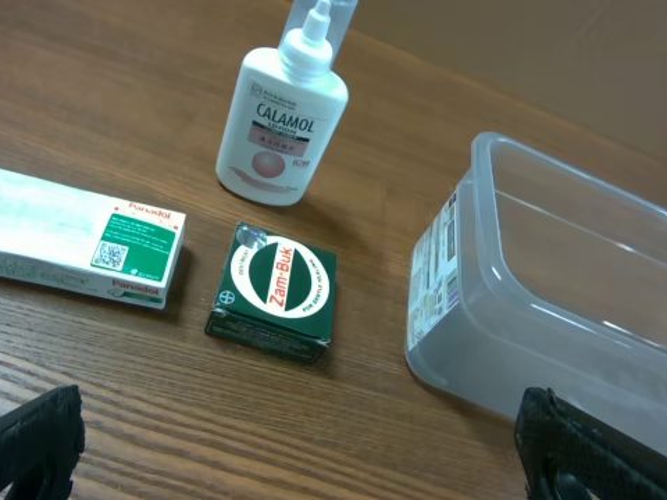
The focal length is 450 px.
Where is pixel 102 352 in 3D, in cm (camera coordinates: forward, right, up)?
(20.6, -11.0, -4.8)

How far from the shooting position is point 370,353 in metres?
0.265

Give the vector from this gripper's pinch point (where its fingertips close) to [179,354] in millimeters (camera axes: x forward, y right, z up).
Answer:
(125, -69, -18)

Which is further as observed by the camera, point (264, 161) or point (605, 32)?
point (605, 32)

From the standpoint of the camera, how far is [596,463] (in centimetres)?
7.3

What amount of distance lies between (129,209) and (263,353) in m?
0.103

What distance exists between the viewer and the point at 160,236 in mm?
225

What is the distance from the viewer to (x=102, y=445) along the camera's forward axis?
0.599 feet

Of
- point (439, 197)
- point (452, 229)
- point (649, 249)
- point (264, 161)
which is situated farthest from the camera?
point (439, 197)

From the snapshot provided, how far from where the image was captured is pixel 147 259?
214 millimetres

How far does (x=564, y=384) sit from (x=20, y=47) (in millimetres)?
414

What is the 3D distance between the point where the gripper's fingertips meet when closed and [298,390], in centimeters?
14.3

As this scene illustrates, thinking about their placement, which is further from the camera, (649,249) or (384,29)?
(384,29)

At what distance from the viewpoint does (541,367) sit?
21.8cm

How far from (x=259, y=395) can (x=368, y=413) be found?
0.060 metres

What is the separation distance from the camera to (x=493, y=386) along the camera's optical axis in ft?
0.808

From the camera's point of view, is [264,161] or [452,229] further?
[264,161]

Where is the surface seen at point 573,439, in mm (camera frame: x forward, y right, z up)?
(79, 40, -32)

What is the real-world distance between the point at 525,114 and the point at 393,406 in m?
0.468

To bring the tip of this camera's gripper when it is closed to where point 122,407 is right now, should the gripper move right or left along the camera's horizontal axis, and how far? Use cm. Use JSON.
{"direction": "left", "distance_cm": 8.7}

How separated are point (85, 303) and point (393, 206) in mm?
232

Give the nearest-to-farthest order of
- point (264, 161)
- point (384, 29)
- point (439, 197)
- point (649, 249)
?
point (264, 161) < point (649, 249) < point (439, 197) < point (384, 29)

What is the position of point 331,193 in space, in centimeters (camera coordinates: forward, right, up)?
(34.3, -0.2, 4.3)

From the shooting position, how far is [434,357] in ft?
0.802

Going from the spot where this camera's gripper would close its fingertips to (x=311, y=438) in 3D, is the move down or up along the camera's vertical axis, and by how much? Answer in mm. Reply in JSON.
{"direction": "down", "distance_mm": 58}

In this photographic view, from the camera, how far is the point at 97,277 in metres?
0.204

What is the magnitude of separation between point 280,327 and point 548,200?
18.8cm
